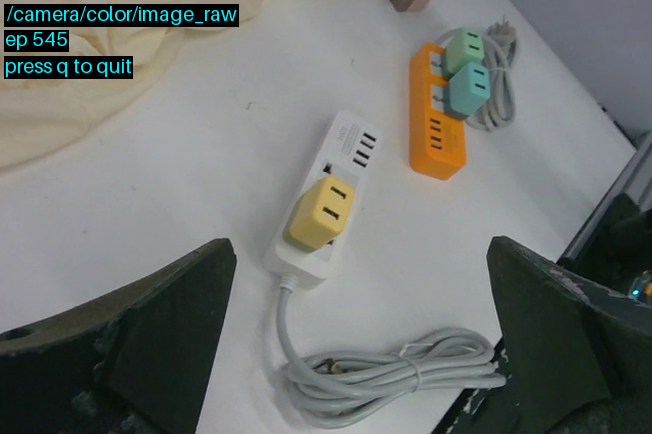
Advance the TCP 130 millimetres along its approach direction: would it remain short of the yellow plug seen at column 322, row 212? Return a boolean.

false

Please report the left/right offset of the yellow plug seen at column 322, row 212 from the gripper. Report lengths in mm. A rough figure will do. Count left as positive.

+26

